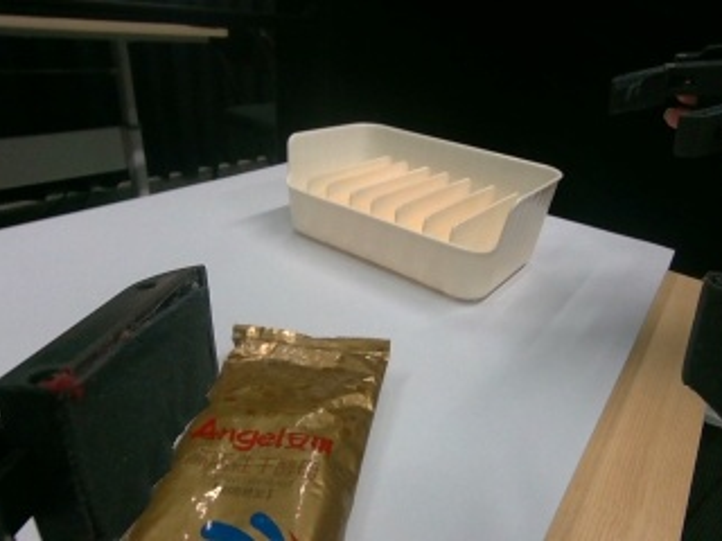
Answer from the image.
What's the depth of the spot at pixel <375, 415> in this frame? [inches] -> about 11 inches
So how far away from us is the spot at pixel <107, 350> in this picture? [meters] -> about 0.06 meters
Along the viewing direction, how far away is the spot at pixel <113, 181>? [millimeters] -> about 2318 millimeters
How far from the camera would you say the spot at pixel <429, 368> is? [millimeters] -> about 320 millimeters
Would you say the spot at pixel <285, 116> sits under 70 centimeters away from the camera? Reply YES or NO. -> NO
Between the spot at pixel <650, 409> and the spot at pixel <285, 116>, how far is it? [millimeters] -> about 1503 millimeters
